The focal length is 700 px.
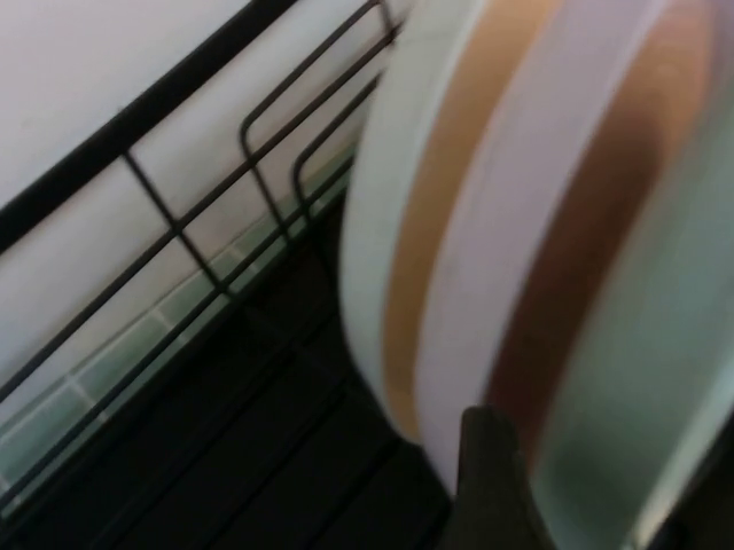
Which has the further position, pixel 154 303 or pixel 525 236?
pixel 154 303

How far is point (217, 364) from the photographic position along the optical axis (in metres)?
0.331

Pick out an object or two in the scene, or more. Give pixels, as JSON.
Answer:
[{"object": "green plate", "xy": [626, 389]}]

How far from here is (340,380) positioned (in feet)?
1.024

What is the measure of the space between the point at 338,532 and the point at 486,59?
209 millimetres

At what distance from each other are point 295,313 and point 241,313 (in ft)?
0.090

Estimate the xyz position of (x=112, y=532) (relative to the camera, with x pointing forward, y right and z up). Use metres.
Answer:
(0.292, -0.106, -0.104)

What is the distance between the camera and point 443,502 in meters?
0.278

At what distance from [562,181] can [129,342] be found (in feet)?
0.919

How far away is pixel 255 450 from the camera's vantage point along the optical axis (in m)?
0.302

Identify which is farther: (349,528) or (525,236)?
(349,528)

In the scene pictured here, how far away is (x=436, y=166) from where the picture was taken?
5.08 inches

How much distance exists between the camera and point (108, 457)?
312 mm

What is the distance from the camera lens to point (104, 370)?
33.7cm

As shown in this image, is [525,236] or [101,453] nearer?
[525,236]

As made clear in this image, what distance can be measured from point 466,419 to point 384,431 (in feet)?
0.643

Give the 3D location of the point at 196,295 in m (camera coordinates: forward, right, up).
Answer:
(0.351, -0.087, -0.007)

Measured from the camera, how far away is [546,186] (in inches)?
4.35
